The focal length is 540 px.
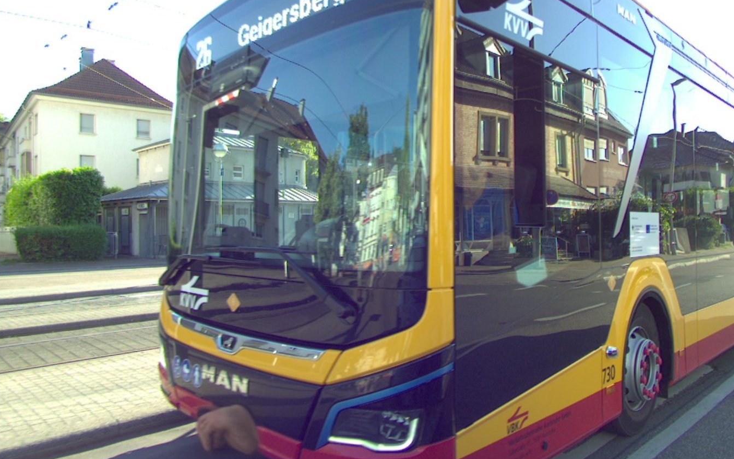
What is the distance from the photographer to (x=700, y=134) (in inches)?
244

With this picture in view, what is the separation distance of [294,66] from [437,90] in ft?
3.58

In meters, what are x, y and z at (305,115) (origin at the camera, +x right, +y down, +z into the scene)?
(-0.34, -0.61, 2.96)

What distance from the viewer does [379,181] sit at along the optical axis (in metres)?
4.65

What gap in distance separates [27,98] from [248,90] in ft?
138

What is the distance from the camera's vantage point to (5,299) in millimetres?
10475

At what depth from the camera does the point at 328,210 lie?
3578mm

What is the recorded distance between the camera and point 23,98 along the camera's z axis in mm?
36643

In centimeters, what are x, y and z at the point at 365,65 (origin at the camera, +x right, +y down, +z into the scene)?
(-1, -78, 265)

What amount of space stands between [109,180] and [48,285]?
28692mm

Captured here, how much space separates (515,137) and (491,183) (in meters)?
0.40

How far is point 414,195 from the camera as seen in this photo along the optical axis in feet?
7.84

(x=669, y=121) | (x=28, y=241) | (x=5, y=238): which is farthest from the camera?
(x=5, y=238)

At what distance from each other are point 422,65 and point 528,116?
4.07 feet

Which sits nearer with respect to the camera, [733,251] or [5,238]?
[733,251]

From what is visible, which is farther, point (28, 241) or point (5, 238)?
point (5, 238)

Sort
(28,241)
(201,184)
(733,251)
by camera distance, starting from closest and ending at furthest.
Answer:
(201,184) < (733,251) < (28,241)

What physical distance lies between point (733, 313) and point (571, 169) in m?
2.43

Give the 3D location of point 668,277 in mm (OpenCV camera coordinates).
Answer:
(2298, 352, 4310)

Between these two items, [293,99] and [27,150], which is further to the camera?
[27,150]

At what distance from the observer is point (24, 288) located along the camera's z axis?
39.9 ft

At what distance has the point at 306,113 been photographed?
295 cm

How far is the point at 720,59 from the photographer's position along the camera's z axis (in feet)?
18.5
